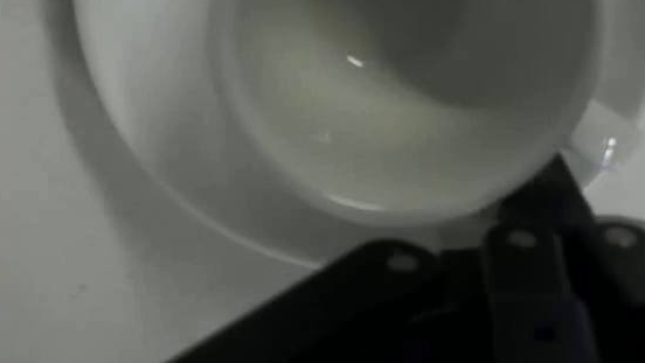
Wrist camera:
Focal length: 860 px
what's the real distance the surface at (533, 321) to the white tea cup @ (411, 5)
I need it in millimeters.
Going straight from the surface at (533, 321) to the white tea cup @ (411, 5) covers 92 millimetres.
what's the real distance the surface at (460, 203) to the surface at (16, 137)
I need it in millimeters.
Going straight from the surface at (460, 203) to the surface at (16, 137) covers 101 millimetres.
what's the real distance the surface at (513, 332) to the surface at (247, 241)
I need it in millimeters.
Going straight from the surface at (513, 332) to the surface at (247, 241) covers 107 millimetres.
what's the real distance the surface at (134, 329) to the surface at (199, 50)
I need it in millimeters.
Going straight from the surface at (134, 329) to the surface at (199, 50) covers 75 millimetres.
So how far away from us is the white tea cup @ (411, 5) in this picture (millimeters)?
In camera coordinates, the white tea cup @ (411, 5) has a depth of 176 millimetres.
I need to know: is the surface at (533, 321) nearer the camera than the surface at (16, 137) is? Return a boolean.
true
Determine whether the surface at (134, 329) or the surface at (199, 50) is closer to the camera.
Between the surface at (134, 329) and the surface at (199, 50), the one closer to the camera is the surface at (199, 50).
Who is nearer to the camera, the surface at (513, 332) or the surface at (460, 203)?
Measured from the camera, the closer of the surface at (513, 332) and the surface at (460, 203) is the surface at (513, 332).
